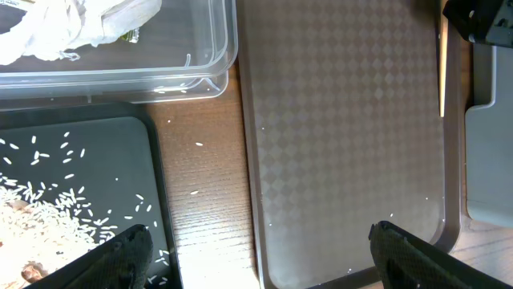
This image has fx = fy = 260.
> side-to-side offset of the black tray at (118, 172) from fingertips
Tell me briefly.
Just about 124 millimeters left.
> How deep is the black tray at (118, 172) relative to the fingertips, in the gripper's pointing direction? Tell me briefly.
124 millimeters ahead.
